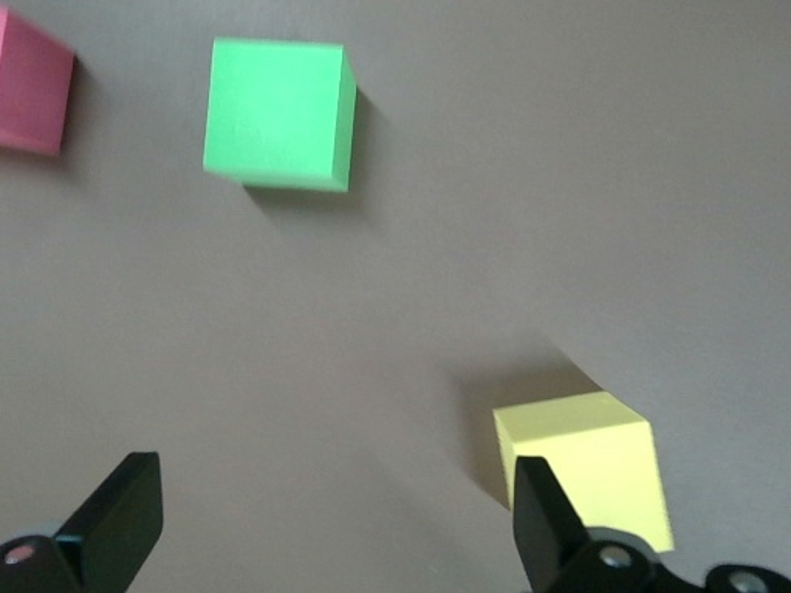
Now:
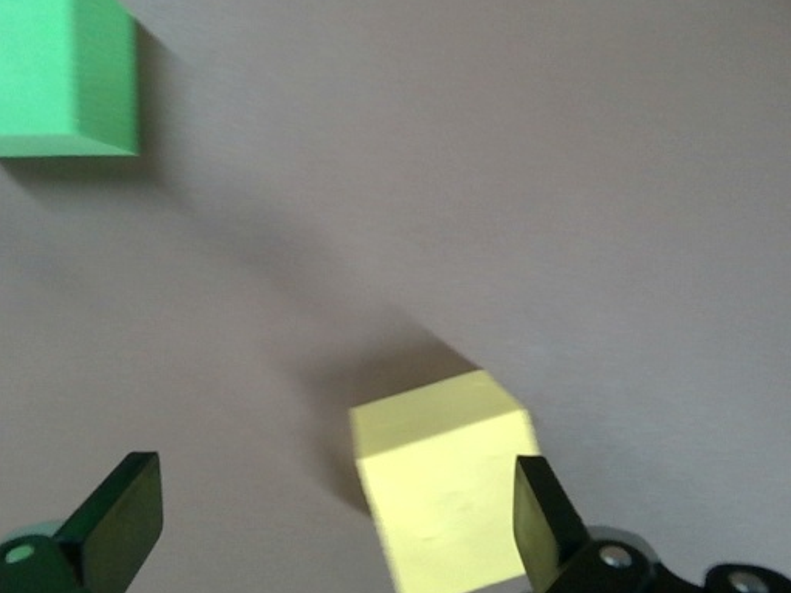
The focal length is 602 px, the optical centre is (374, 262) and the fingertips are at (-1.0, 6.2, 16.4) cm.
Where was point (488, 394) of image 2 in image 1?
[614, 408]
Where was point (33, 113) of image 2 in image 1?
[304, 162]
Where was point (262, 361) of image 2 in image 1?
[427, 364]
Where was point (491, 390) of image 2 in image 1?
[616, 406]
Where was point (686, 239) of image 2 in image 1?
out of view
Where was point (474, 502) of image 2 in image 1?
[601, 490]
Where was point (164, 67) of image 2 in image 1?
[378, 127]
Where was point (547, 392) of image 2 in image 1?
[660, 417]
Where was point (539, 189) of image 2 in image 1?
[669, 249]
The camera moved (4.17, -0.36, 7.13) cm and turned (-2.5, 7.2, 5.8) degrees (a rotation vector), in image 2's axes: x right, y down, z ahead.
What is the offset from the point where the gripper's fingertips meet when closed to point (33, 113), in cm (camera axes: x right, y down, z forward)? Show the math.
Same point in image 1: (304, 162)
Lens distortion: small
Corrected for the turn = (304, 162) rotated by (2.5, -7.2, -5.8) degrees = (213, 144)
Parallax in x = 213 - 33 = 180 px
Pixels from centre = 213 - 374 = -161 px
Depth = (focal length * move right - pixels from centre * move ahead) / parallax = (602 * 4.17 - (-161) * 7.13) / 180 = (2510.34 - (-1147.93)) / 180 = 3658.27 / 180 = 20.3 cm
Right of the camera = (x - centre x) * depth / focal length = (33 - 374) * 20.3 / 602 = -11.5 cm
Down from the camera = (y - centre y) * depth / focal length = (113 - 262) * 20.3 / 602 = -5.0 cm
From the fingertips = (right, down, depth) - fingertips = (-11.5, -5.0, 20.3) - (-1.0, 6.2, 16.4) = (-10.5, -11.2, 3.9) cm
Would the fingertips close on that exact spot? no
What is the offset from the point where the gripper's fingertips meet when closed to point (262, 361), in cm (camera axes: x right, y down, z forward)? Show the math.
Same point in image 1: (427, 364)
Lens distortion: small
Corrected for the turn = (427, 364) rotated by (2.5, -7.2, -5.8) degrees = (360, 335)
Parallax in x = 360 - 262 = 98 px
Pixels from centre = 360 - 374 = -14 px
Depth = (focal length * move right - pixels from centre * move ahead) / parallax = (602 * 4.17 - (-14) * 7.13) / 98 = (2510.34 - (-99.82)) / 98 = 2610.16 / 98 = 26.6 cm
Right of the camera = (x - centre x) * depth / focal length = (262 - 374) * 26.6 / 602 = -4.9 cm
Down from the camera = (y - centre y) * depth / focal length = (361 - 262) * 26.6 / 602 = 4.4 cm
From the fingertips = (right, down, depth) - fingertips = (-4.9, 4.4, 26.6) - (-1.0, 6.2, 16.4) = (-3.9, -1.8, 10.2) cm
Would the fingertips close on that exact spot? no
